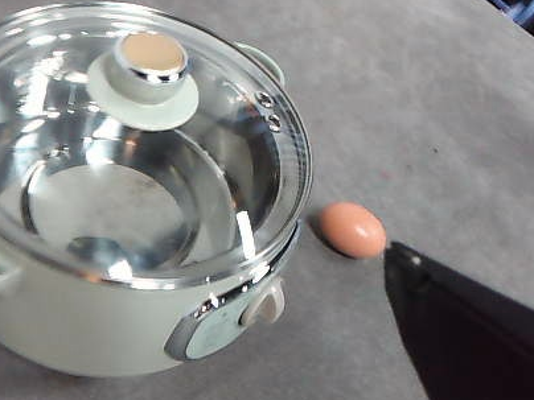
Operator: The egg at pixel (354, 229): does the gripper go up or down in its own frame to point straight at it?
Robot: Down
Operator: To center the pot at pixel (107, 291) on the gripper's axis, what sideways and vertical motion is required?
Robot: Left 4.0 cm; down 10.8 cm
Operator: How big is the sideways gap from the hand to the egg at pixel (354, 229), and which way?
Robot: Right 14.6 cm
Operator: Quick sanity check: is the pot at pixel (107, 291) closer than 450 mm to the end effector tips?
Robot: Yep
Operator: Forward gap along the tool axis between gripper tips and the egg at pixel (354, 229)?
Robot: 34.2 cm
